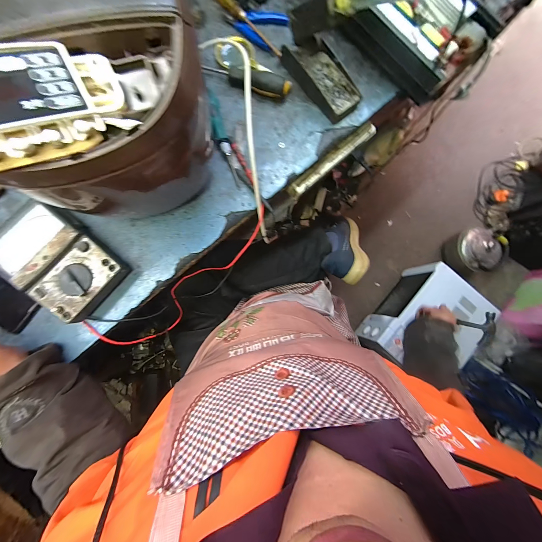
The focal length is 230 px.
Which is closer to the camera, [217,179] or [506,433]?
[217,179]

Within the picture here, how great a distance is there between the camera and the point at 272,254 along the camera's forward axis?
58.5cm

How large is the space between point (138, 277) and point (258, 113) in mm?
367

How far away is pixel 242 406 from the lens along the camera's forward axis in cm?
22.0

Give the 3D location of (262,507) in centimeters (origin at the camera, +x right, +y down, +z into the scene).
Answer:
(-0.5, 15.2, 15.0)

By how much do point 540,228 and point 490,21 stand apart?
1.299 m

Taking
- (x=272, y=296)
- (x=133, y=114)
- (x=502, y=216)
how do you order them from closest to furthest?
(x=133, y=114) < (x=272, y=296) < (x=502, y=216)

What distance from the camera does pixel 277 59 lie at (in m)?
0.448

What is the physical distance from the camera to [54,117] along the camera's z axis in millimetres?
173

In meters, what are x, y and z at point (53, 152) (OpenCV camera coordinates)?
(-0.171, -0.092, 0.183)

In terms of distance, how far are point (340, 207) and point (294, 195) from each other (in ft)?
2.769

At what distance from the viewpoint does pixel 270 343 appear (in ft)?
1.176

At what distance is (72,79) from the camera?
0.570ft

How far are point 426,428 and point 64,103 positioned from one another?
0.388m

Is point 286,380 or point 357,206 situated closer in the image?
point 286,380

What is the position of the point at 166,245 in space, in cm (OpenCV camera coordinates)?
(-17.7, -4.3, 39.8)

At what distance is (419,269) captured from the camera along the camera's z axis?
3.744 ft

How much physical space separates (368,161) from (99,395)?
144.0 cm

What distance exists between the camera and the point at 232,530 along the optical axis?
0.141 meters

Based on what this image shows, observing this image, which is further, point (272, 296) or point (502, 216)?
point (502, 216)

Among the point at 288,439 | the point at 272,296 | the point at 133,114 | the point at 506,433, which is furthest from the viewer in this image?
the point at 506,433

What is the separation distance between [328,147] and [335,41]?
225mm

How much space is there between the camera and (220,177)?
0.417 metres
